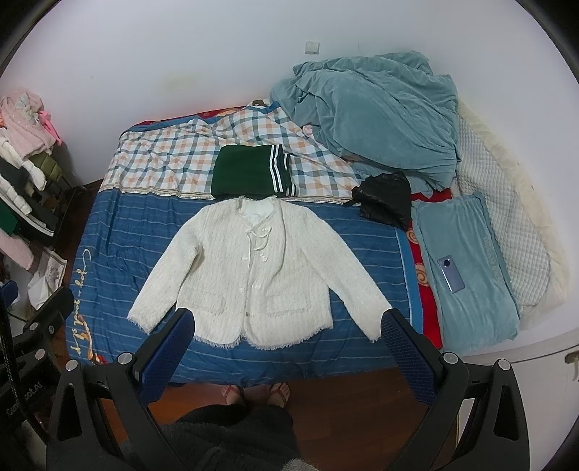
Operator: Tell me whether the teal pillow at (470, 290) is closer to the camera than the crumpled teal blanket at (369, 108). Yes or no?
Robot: Yes
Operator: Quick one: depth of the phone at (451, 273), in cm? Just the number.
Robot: 68.7
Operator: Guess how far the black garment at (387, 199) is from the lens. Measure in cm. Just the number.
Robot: 81.1
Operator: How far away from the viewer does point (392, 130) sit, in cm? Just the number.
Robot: 76.6
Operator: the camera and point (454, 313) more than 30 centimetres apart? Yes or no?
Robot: Yes
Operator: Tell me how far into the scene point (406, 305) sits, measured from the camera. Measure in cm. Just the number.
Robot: 67.0
